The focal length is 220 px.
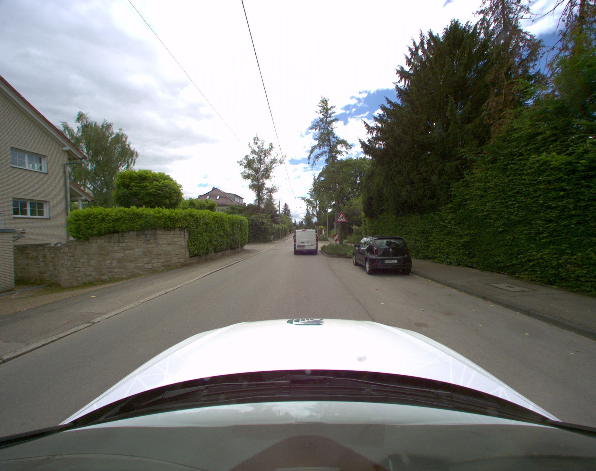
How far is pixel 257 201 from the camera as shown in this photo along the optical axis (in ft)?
123

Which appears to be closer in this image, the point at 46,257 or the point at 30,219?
the point at 46,257

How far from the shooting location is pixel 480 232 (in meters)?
7.54

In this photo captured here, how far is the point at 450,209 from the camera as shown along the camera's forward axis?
8.98 meters

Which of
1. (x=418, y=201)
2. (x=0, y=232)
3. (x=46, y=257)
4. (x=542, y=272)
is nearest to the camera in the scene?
(x=542, y=272)

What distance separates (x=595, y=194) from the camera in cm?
446

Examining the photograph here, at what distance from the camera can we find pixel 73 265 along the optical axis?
9.90 m

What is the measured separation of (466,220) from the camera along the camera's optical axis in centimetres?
815

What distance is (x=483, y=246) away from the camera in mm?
7425

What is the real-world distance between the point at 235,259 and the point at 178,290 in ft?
26.1

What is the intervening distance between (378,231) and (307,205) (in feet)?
83.6

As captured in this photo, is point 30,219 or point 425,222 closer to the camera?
point 425,222

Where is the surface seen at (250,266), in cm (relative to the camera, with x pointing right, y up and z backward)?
(-261, -162, -1132)

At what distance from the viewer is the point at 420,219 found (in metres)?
11.1

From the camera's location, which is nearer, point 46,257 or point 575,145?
point 575,145

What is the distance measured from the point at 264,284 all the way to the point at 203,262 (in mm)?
7448

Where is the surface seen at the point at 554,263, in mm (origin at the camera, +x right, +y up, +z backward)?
(5980, -698, -5291)

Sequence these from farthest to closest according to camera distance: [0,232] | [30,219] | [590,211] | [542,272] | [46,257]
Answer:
1. [30,219]
2. [46,257]
3. [0,232]
4. [542,272]
5. [590,211]

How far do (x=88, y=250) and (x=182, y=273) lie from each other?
4155 mm

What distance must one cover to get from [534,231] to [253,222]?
3151 centimetres

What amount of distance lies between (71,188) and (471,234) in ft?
84.4

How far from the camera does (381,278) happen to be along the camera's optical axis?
7.60 meters

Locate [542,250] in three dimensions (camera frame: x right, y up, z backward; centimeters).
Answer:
(595, -39, -551)
